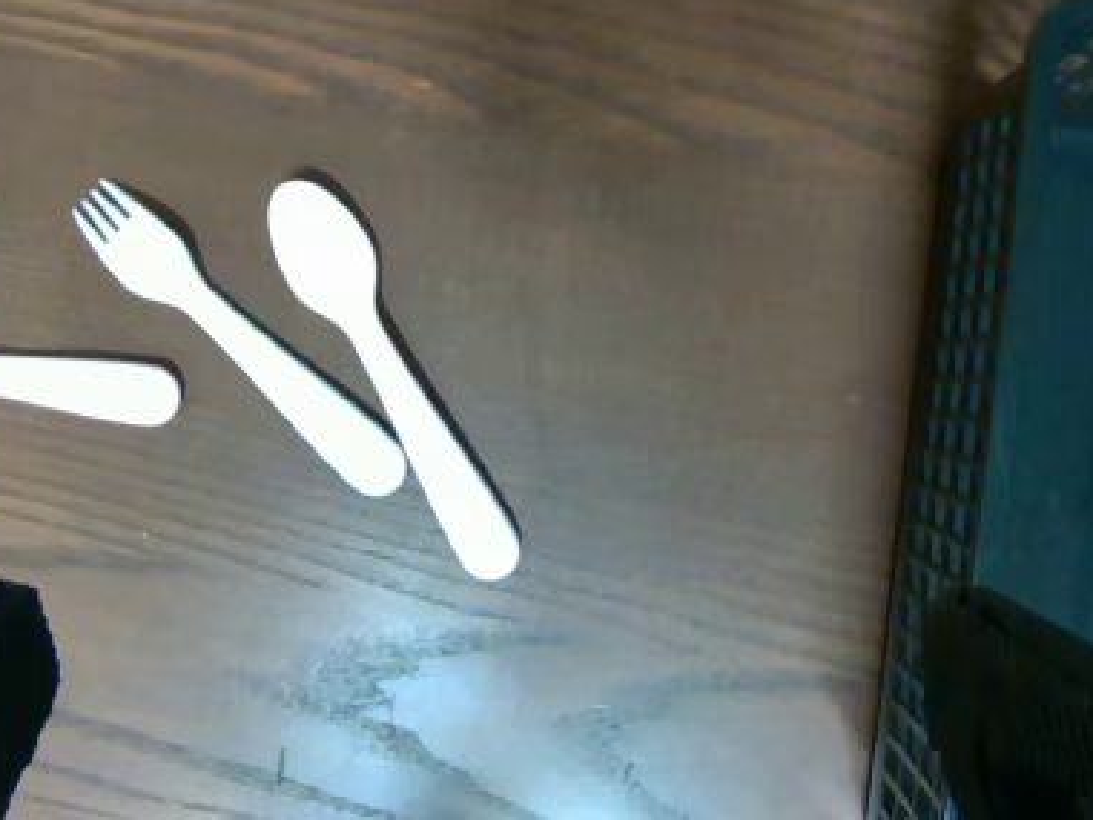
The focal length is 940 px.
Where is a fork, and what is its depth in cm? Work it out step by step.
Location: (150, 259)
Edges: (84, 196), (395, 489)
Apparent size = √((395 − 84)² + (489 − 196)²) = 427 px
Actual size ≈ 16.2 cm
Distance = focal length × actual size / apparent size = 940 × 16.2 / 427 = 35.7 cm
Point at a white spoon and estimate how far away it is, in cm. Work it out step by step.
Location: (322, 245)
Edges: (289, 181), (489, 581)
Apparent size = √((489 − 289)² + (581 − 181)²) = 447 px
Actual size ≈ 16.4 cm
Distance = focal length × actual size / apparent size = 940 × 16.4 / 447 = 34.5 cm
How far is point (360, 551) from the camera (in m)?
0.34
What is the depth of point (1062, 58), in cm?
27.0
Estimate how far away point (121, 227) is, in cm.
34.9
